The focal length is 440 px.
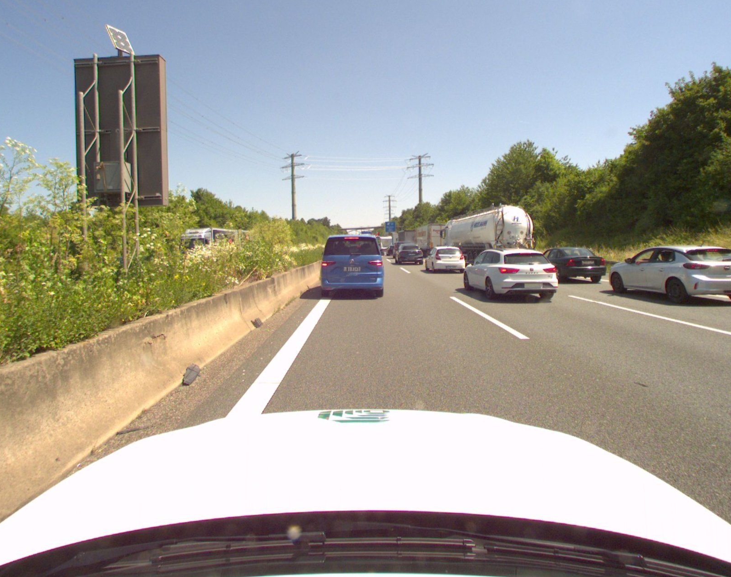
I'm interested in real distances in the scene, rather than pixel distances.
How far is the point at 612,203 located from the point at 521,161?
999 inches

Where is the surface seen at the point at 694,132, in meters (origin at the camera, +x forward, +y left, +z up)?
(27.82, -20.65, 9.75)

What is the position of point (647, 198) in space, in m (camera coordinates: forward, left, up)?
(33.30, -20.93, 6.77)

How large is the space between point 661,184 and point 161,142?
108ft

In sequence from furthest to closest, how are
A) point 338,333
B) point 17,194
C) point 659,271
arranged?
point 659,271 → point 338,333 → point 17,194

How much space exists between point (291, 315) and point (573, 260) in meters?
12.2

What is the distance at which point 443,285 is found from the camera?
17.2 metres

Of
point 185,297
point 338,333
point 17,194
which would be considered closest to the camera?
point 17,194

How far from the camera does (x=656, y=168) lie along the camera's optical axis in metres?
30.8

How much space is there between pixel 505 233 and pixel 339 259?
1507cm

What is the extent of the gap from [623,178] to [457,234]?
13.7 metres

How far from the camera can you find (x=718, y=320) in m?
8.90

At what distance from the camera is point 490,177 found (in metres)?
69.6

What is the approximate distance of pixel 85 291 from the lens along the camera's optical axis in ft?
13.1

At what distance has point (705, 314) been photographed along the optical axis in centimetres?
962

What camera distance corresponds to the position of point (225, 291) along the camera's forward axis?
7.44 m

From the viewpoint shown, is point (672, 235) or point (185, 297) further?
point (672, 235)

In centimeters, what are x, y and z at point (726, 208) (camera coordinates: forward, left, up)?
(2469, -1968, 442)

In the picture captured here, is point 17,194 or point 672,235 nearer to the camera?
point 17,194

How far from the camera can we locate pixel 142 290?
464 cm

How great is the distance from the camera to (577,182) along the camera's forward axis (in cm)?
4215

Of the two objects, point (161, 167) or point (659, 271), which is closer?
point (161, 167)

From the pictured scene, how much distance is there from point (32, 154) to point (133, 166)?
2.20 metres
